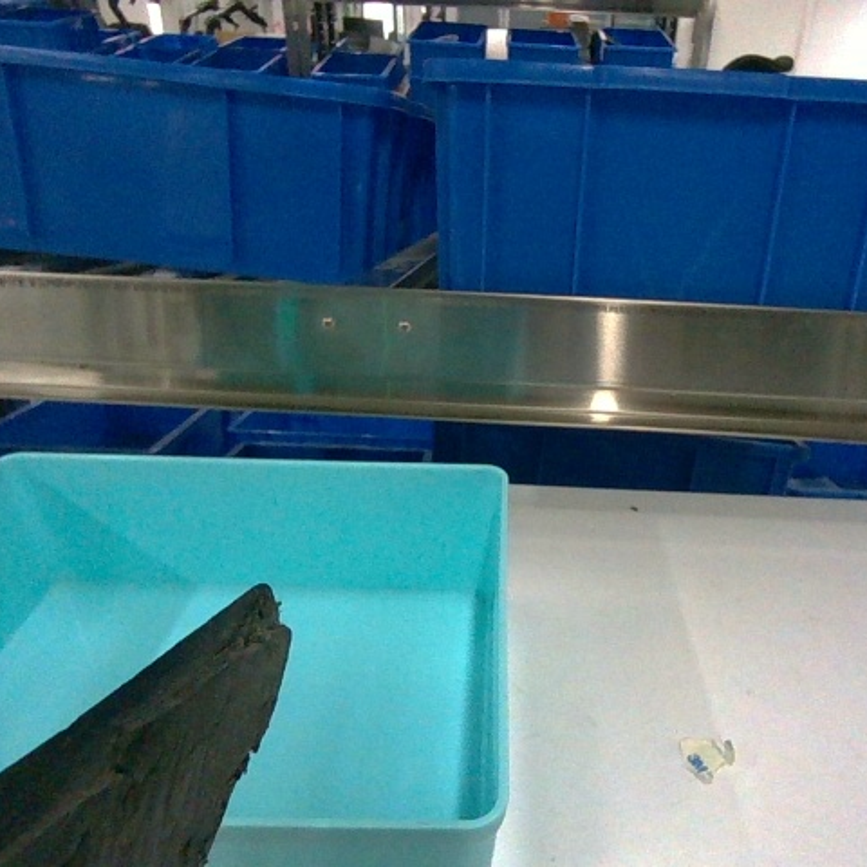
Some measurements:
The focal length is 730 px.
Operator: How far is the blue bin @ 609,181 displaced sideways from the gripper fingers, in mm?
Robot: For the blue bin @ 609,181: 47 mm to the right.
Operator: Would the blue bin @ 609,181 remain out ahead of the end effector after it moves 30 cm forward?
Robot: yes
